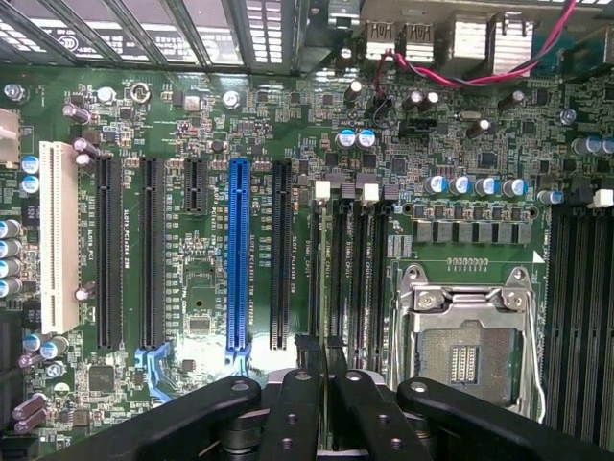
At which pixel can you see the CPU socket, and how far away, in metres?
(464,339), 0.191 metres

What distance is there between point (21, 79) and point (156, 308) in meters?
0.12

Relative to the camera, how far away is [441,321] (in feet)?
0.61

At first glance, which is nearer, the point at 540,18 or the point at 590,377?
the point at 540,18

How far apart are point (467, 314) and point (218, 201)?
13.5cm

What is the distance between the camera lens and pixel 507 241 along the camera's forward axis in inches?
7.36

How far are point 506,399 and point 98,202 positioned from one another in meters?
0.23

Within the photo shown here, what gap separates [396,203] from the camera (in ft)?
0.62

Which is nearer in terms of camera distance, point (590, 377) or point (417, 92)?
point (417, 92)

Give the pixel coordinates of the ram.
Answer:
(324,288)

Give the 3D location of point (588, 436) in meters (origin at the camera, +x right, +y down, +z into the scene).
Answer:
(0.150, 0.107, 0.198)

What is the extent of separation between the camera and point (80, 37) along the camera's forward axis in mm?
150

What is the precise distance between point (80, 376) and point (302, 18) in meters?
0.19

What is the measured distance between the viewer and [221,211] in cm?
18.3

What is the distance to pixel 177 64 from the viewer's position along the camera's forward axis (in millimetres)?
173

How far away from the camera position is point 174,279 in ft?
0.60

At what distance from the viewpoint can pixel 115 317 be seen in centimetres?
17.9

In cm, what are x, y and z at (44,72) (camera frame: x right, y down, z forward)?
(-12.2, -7.6, 17.4)

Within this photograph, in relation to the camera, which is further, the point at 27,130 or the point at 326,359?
the point at 27,130
